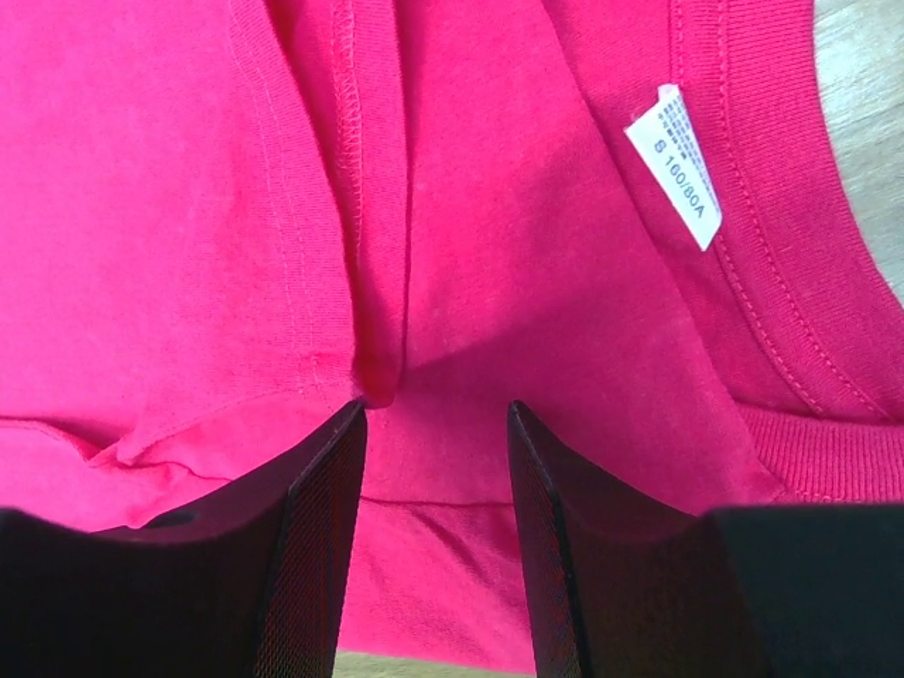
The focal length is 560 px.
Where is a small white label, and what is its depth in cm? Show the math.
Pixel: (664, 137)
Endpoints: (651, 107), (702, 249)
Apparent size = √((702 - 651)² + (249 - 107)²) = 151 px
True size ≈ 2.6 cm
Distance = focal length · true size / apparent size = 560 · 2.6 / 151 = 9.6 cm
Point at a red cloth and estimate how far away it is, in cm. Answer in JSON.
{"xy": [387, 201], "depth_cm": 14.7}
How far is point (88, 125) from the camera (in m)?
0.176
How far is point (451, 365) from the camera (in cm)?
15.4
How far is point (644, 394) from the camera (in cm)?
13.5
